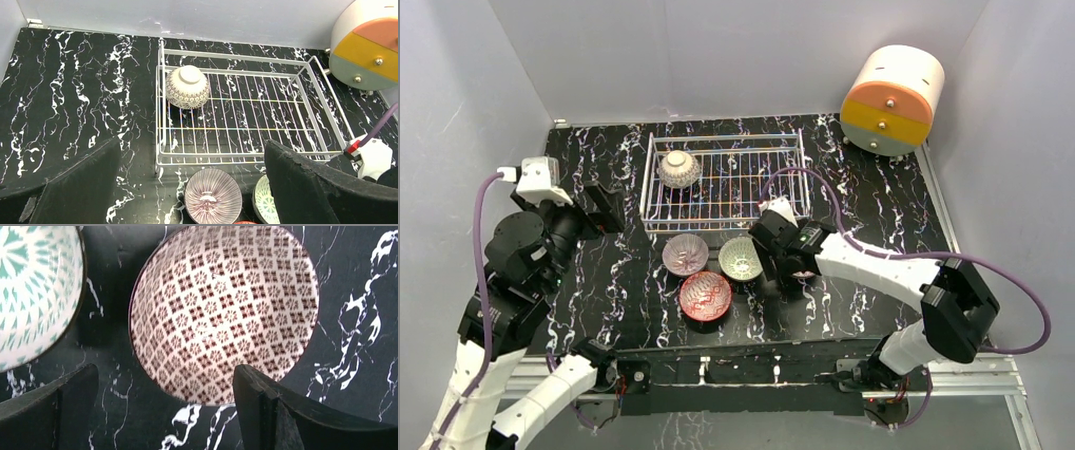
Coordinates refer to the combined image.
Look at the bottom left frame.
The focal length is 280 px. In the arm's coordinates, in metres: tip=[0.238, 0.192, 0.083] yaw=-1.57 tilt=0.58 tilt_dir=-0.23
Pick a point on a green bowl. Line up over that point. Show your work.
Green bowl: at (4, 265)
Spot straight below the gripper: (160, 350)
Error right in the picture ≈ -0.094 m
Error up in the picture ≈ 0.051 m
Picture right, in the arm's axes = (cos(yaw), sin(yaw)) = (cos(-1.57), sin(-1.57)) = (0.001, -1.000)
Picture up, in the arm's axes = (-sin(yaw), cos(yaw)) = (1.000, 0.001)
Move = error right × picture right + error up × picture up = -0.094 × (0.001, -1.000) + 0.051 × (1.000, 0.001) = (0.051, 0.094) m
Goal = tip + move = (0.238, 0.192) + (0.051, 0.094) = (0.289, 0.286) m
Distance to move = √(0.051² + 0.094²) = 0.107 m
Lined up before moving (within 0.02 m)? 0.107 ≥ 0.02, so no
